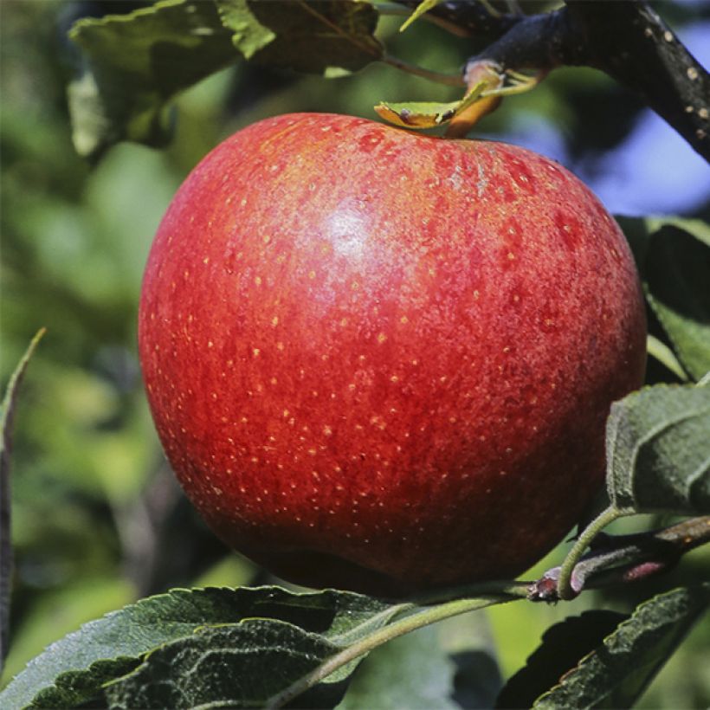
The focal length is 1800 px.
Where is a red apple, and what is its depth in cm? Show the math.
Position in the image: (385, 349)
Edge pixels: (146, 273), (603, 422)
Apparent span = √((603 - 146)² + (422 - 273)²) = 481 px
True span ≈ 7.5 cm
Depth = focal length × true span / apparent span = 1800 × 7.5 / 481 = 28.1 cm
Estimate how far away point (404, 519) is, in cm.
28.5
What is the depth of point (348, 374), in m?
0.275
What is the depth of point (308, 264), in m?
0.276
